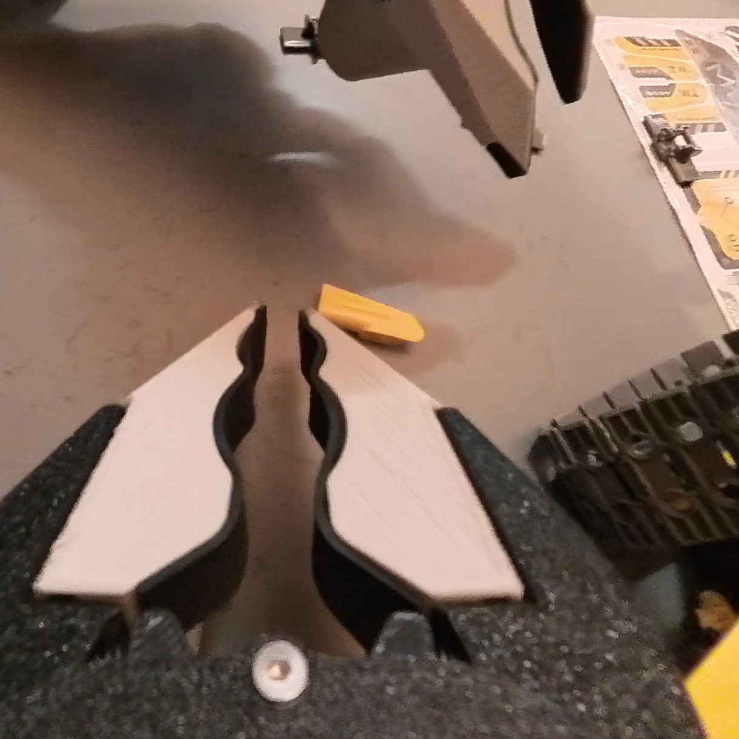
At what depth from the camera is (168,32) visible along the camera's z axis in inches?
7.86

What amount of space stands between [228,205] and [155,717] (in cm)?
17.1

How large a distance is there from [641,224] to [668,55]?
11.5 centimetres

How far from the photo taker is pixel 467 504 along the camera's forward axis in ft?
0.26

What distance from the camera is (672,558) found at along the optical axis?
0.18m

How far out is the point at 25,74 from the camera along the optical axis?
0.17 metres

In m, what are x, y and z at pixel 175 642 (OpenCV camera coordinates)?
(-0.023, 0.032, 0.055)

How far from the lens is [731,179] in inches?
10.24

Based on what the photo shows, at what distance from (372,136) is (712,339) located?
16.1 centimetres

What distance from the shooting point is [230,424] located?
0.10 metres

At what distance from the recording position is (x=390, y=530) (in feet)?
0.24

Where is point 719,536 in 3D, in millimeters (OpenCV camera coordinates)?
(82, 41, 137)

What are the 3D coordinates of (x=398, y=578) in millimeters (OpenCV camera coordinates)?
(3, 28, 68)

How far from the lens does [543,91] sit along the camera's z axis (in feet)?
0.81

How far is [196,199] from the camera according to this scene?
178 mm
